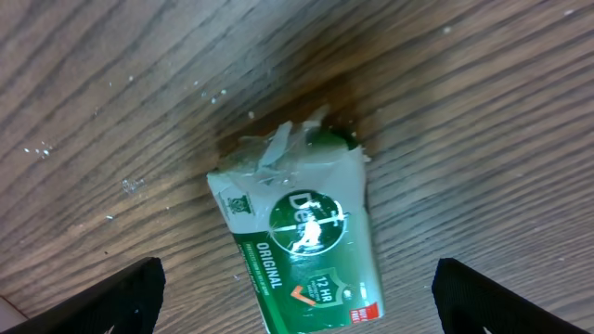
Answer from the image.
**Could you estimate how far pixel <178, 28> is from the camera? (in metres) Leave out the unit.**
0.111

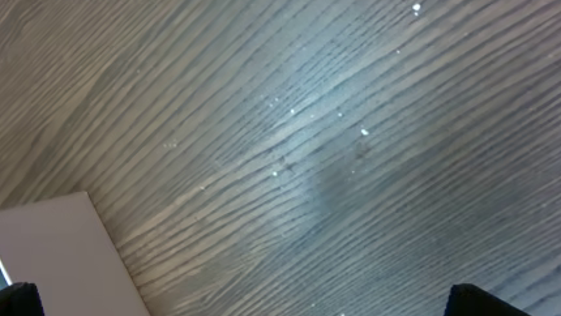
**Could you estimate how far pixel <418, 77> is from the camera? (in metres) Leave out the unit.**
0.283

